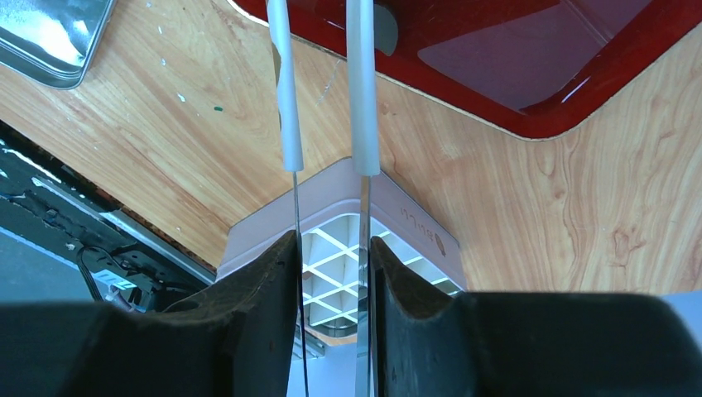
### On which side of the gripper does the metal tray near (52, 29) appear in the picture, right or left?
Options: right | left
left

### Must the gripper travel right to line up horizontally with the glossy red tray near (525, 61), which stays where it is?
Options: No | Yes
Yes

